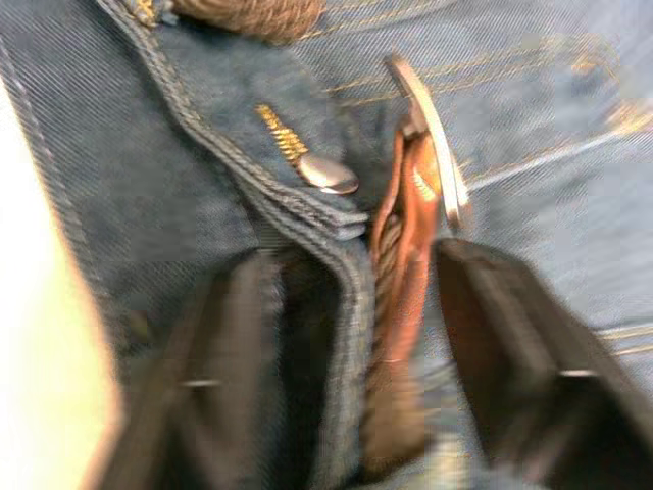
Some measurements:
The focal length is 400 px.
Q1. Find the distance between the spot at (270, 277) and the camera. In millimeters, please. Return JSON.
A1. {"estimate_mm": 92}

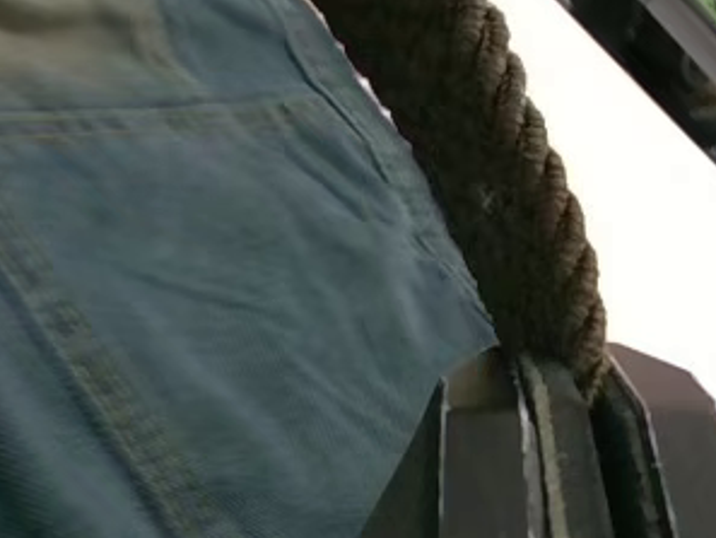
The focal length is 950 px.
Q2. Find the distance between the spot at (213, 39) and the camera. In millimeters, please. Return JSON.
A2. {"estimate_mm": 350}

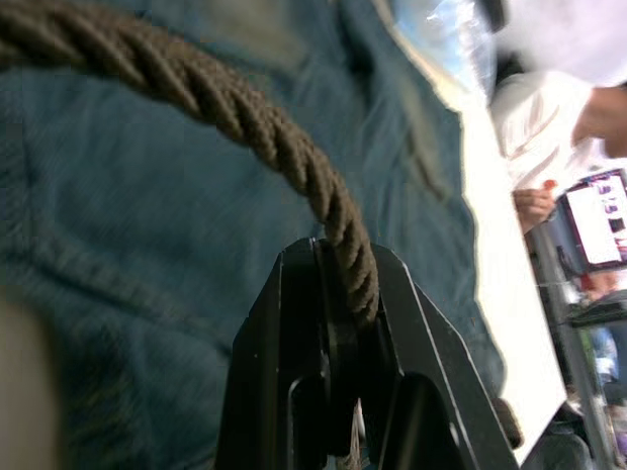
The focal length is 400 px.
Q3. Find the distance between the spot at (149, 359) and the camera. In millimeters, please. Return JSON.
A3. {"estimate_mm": 160}

